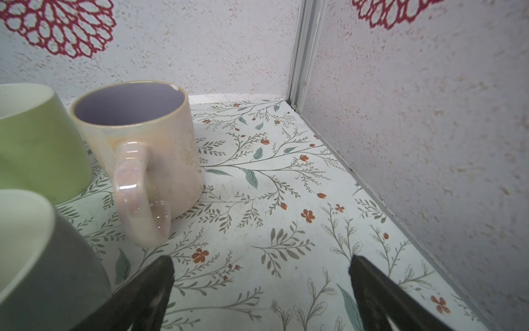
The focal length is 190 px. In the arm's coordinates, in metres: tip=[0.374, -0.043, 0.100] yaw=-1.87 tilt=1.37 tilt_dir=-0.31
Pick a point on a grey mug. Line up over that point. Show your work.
Grey mug: at (57, 272)
Going straight down, the gripper lands at: (257, 322)
Error right in the image ≈ -0.102 m
Error up in the image ≈ -0.003 m
Image right, in the arm's axes = (cos(yaw), sin(yaw)) = (cos(-1.87), sin(-1.87)) = (-0.295, -0.956)
Image up, in the arm's axes = (-sin(yaw), cos(yaw)) = (0.956, -0.295)
Move = error right * image right + error up * image up = -0.102 * (-0.295, -0.956) + (-0.003) * (0.956, -0.295) = (0.027, 0.098) m
Goal = tip + move = (0.374, -0.043) + (0.027, 0.098) = (0.401, 0.055) m
Length of the move = sqrt(0.027^2 + 0.098^2) = 0.102 m
Lined up to begin with (within 0.02 m)? 0.102 >= 0.02, so no
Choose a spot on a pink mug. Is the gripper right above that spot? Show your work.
Pink mug: at (160, 143)
Going straight down, the gripper lands at: (257, 322)
Error right in the image ≈ -0.082 m
Error up in the image ≈ 0.080 m
Image right, in the arm's axes = (cos(yaw), sin(yaw)) = (cos(-1.87), sin(-1.87)) = (-0.295, -0.956)
Image up, in the arm's axes = (-sin(yaw), cos(yaw)) = (0.956, -0.295)
Move = error right * image right + error up * image up = -0.082 * (-0.295, -0.956) + 0.080 * (0.956, -0.295) = (0.101, 0.055) m
Goal = tip + move = (0.374, -0.043) + (0.101, 0.055) = (0.475, 0.012) m
Length of the move = sqrt(0.101^2 + 0.055^2) = 0.115 m
Lined up (within 0.02 m)? 0.115 >= 0.02, so no
